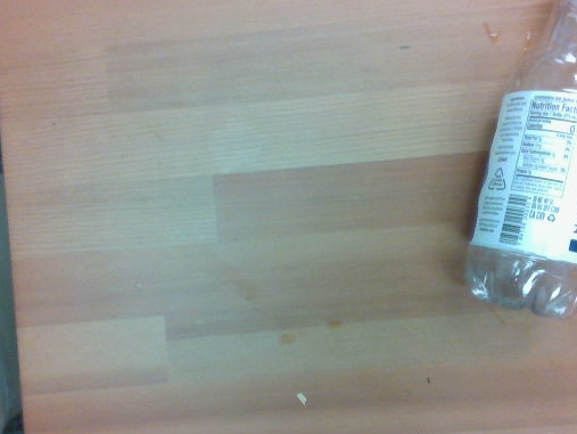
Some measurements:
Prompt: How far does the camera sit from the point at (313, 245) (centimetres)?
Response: Around 41.1 cm.

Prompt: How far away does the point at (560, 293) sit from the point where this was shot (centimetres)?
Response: Close to 35.8 cm.

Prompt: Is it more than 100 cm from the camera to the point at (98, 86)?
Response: no

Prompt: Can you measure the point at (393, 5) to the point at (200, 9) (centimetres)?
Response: I'd say 11.4 cm.

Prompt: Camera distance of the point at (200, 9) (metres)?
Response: Its depth is about 0.415 m.

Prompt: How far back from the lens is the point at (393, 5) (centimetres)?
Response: The depth is 41.4 cm.

